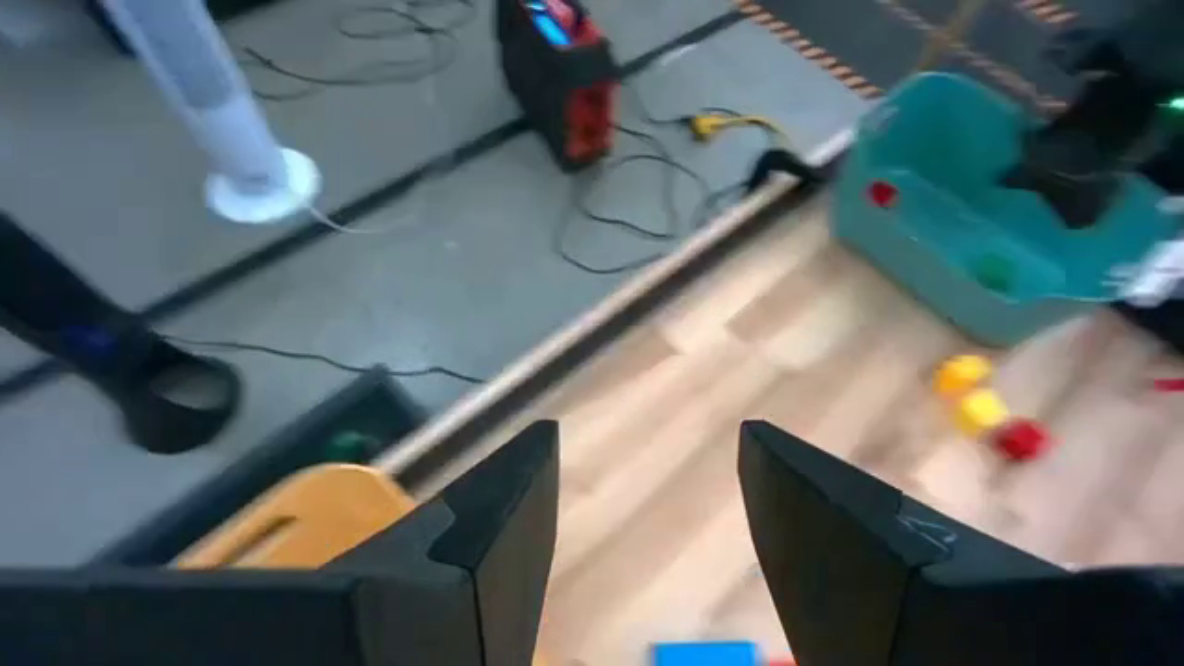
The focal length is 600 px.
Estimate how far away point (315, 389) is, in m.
1.46
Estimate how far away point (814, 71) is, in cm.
214.3
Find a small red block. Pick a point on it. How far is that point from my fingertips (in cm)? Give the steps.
Where the fingertips would meet: at (652, 443), depth ≈ 11.0 cm
Small red block: at (1022, 437), depth ≈ 52.4 cm
Ahead = object depth - fingertip depth = 52.4 - 11.0 = 41.4 cm
Right of the fingertips ≈ 36.5 cm
Down from the fingertips ≈ 6.8 cm
Total distance = sqrt(ahead^2 + right^2 + down^2) = sqrt(41.4^2 + 36.5^2 + 6.8^2) = 55.6 cm
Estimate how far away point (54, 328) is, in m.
1.02
